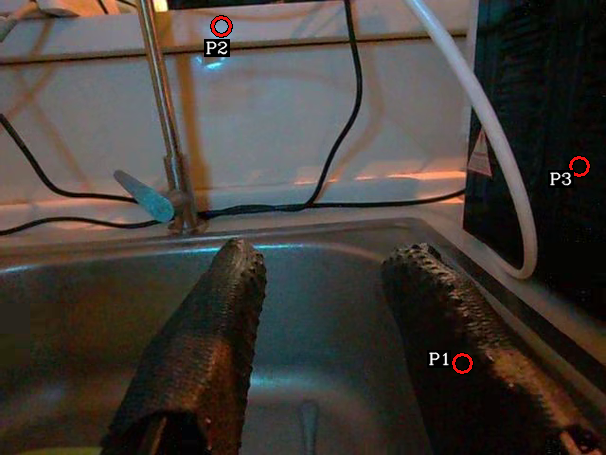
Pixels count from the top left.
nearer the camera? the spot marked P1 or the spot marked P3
The spot marked P1
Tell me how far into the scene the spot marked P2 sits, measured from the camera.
Around 39.1 cm
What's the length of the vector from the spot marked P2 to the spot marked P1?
Around 41.2 cm
